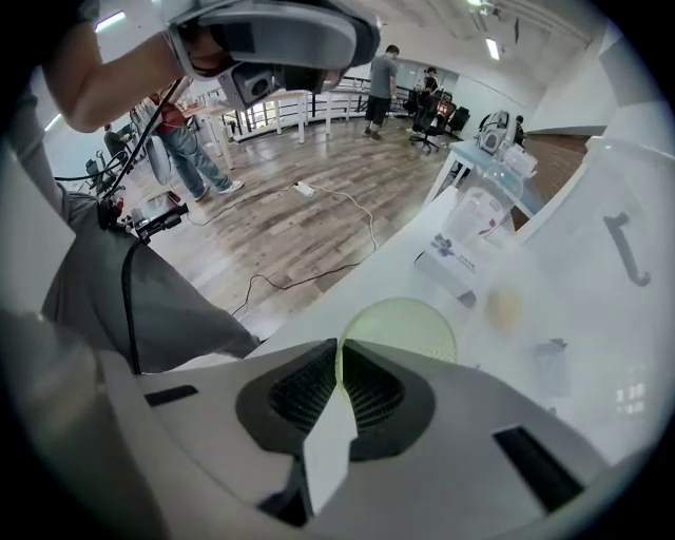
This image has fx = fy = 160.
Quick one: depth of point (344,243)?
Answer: 1.193 metres.
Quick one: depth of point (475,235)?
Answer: 0.203 metres.
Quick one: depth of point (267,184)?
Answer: 1.497 metres.
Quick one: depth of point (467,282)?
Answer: 0.193 metres.
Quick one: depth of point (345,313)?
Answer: 0.199 metres.
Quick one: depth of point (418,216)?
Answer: 0.294 metres.
